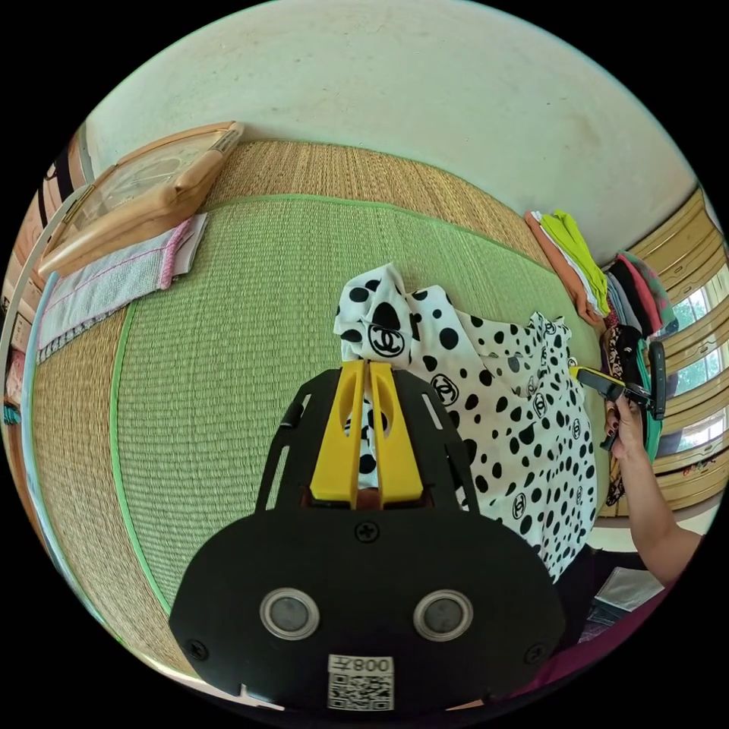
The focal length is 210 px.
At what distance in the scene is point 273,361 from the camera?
16.4 centimetres

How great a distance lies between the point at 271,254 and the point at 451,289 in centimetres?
21.4

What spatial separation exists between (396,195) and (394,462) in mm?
380

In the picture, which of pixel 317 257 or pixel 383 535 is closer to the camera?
pixel 383 535

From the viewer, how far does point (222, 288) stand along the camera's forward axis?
0.164 m

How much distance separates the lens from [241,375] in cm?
15.3

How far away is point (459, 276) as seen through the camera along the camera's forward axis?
0.262m

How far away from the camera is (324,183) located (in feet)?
0.790

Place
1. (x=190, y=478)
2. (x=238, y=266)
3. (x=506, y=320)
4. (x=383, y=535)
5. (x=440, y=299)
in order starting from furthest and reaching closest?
(x=506, y=320)
(x=440, y=299)
(x=238, y=266)
(x=190, y=478)
(x=383, y=535)

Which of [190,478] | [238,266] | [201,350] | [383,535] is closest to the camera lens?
[383,535]

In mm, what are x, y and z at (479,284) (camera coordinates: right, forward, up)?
(160, 272, 126)

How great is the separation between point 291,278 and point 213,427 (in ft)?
0.491

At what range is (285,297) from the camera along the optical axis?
0.594 ft

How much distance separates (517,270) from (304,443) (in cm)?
46.8

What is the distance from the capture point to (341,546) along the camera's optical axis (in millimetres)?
43

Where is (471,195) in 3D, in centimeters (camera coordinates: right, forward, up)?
(24.9, 37.7, 42.7)

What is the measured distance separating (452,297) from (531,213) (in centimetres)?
62.3

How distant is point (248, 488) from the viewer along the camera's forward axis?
0.132 metres

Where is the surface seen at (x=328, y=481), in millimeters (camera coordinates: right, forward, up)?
(-14, 64, -36)

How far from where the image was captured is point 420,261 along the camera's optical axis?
9.56 inches

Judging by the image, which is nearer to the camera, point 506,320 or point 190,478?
point 190,478

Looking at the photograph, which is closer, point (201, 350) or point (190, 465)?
point (190, 465)

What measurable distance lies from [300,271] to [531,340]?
33.4 centimetres
